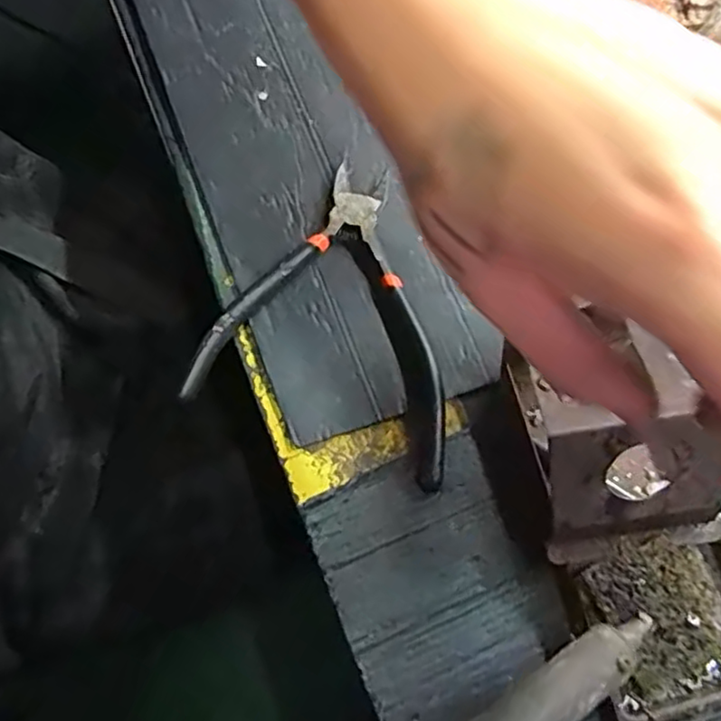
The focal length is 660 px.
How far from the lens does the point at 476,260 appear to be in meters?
0.158

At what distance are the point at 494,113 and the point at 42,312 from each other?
35.8 cm

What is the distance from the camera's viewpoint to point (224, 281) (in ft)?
1.091

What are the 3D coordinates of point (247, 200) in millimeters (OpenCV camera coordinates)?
(-59, -83, 344)

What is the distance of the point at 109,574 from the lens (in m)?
0.412

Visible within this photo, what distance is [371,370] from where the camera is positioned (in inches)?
12.51

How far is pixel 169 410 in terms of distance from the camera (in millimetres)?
433

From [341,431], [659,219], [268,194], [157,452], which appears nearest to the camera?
[659,219]

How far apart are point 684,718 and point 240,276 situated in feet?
0.905

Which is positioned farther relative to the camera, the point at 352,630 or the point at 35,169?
the point at 35,169

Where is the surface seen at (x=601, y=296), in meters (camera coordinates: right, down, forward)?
(0.051, -0.014, 0.138)

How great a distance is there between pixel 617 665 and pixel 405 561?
0.096m

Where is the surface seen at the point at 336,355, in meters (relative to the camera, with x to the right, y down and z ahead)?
(-0.011, -0.003, 0.320)

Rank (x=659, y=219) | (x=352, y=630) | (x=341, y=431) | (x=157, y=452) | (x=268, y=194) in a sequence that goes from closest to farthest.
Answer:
(x=659, y=219)
(x=352, y=630)
(x=341, y=431)
(x=268, y=194)
(x=157, y=452)

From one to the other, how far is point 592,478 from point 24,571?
1.067ft

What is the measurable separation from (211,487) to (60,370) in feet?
0.386

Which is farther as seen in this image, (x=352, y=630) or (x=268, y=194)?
(x=268, y=194)

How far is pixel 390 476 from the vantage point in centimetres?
30.3

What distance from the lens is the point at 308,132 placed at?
358 millimetres

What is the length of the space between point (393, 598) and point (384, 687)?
35 millimetres

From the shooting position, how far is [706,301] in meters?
0.122

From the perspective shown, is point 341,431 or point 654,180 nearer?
point 654,180

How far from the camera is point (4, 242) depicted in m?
0.407
